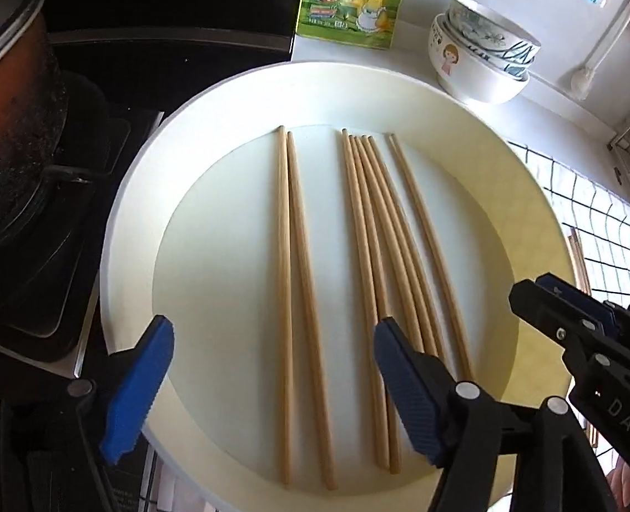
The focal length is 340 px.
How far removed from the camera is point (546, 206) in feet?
0.69

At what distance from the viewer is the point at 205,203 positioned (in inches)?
8.13

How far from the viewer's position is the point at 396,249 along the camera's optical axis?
219 millimetres

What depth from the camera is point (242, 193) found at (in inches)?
8.50

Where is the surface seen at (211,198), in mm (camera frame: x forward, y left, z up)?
(209, 66, 37)

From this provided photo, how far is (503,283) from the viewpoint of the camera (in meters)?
0.24

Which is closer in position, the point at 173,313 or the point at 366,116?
the point at 173,313

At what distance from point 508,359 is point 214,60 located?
38.4 centimetres

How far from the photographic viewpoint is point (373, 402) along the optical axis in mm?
183

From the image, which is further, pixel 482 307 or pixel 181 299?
pixel 482 307

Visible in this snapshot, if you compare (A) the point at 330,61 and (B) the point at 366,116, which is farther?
(B) the point at 366,116

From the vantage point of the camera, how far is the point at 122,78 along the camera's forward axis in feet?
0.88

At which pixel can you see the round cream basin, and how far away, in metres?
[141,216], 0.158 metres

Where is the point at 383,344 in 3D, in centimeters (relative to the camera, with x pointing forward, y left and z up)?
(11.2, -2.4, -3.0)

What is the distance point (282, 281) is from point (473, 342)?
0.14 meters

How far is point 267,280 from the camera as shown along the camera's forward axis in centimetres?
19.7

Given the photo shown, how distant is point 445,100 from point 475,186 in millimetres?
76

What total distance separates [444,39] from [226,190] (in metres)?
0.29
